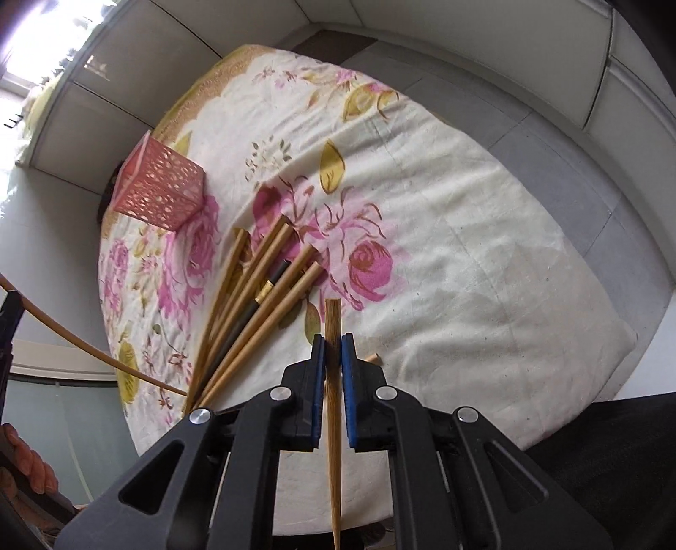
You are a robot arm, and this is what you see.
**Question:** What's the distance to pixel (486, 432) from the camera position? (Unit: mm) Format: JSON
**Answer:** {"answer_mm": 56}

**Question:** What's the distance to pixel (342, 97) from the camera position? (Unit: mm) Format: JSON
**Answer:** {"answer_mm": 216}

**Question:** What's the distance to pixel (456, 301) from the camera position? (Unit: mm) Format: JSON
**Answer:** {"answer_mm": 143}

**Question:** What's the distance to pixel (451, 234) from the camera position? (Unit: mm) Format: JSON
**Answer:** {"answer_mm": 151}

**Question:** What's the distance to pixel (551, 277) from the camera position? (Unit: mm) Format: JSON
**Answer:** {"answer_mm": 116}

